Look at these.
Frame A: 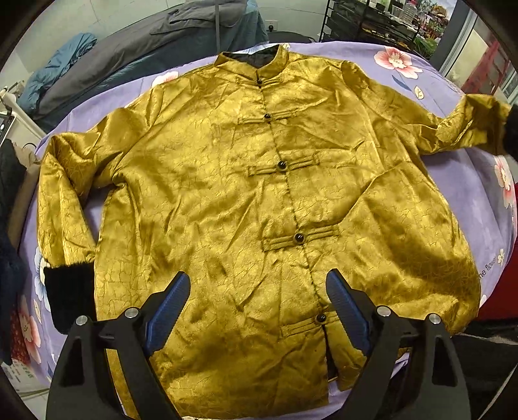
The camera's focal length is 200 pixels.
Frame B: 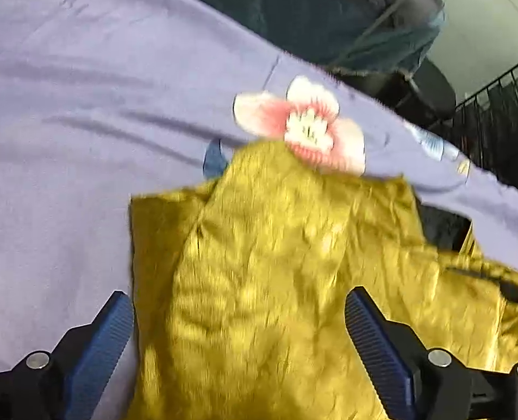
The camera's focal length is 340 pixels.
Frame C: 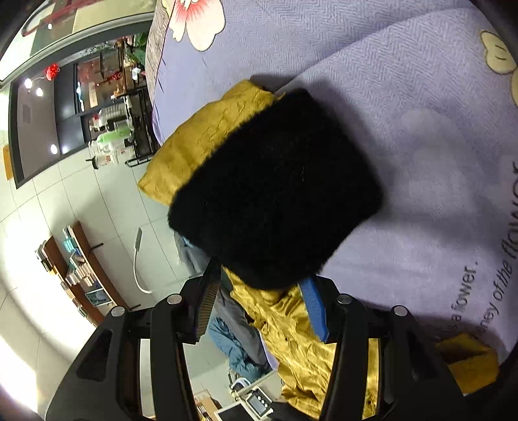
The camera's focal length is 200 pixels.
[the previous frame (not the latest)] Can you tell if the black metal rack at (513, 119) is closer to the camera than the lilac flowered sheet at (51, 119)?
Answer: No
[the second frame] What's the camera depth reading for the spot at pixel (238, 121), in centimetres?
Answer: 31.3 cm from the camera.
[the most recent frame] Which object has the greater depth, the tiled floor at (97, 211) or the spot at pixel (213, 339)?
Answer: The spot at pixel (213, 339) is deeper.
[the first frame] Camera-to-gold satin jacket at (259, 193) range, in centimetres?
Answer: Somewhere near 22.0 cm.
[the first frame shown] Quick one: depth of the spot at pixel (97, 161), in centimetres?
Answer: I'd say 19.4 cm.
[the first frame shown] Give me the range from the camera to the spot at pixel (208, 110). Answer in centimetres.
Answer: The camera is 25.5 cm from the spot at pixel (208, 110).
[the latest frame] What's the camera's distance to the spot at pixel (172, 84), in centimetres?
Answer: I'd say 21.2 cm.
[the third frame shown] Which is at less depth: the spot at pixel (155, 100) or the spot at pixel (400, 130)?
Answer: The spot at pixel (400, 130) is closer to the camera.
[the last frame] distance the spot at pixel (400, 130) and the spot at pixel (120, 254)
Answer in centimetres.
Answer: It's about 169.0 cm.
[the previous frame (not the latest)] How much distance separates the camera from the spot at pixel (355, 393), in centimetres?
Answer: About 16.5 cm.
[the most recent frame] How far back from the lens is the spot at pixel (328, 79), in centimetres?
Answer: Its depth is about 8.1 cm.
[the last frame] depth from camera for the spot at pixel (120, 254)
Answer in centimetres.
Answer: The depth is 126.3 cm.
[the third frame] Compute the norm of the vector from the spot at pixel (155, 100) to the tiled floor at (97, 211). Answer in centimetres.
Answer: Estimated: 125.3 cm.
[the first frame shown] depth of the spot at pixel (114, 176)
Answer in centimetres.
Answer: Its depth is about 20.7 cm.
